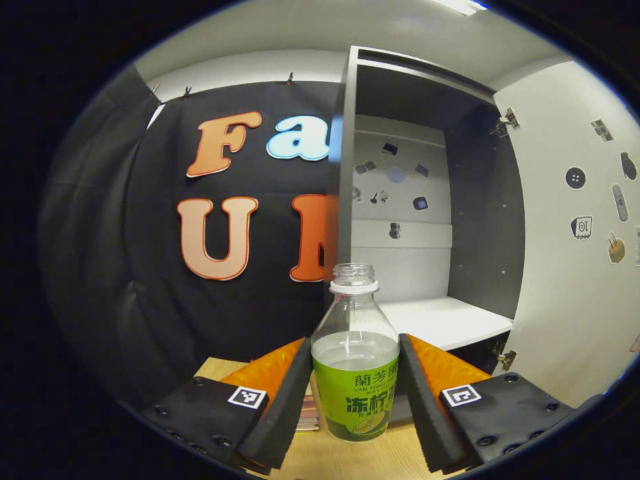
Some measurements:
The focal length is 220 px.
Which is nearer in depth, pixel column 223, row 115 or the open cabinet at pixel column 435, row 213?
the open cabinet at pixel column 435, row 213

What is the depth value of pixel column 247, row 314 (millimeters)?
approx. 718mm

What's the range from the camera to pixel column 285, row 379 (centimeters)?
approx. 9cm

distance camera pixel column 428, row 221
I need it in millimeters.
approx. 540mm

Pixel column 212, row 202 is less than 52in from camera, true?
yes

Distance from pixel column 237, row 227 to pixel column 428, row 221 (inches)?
approx. 25in

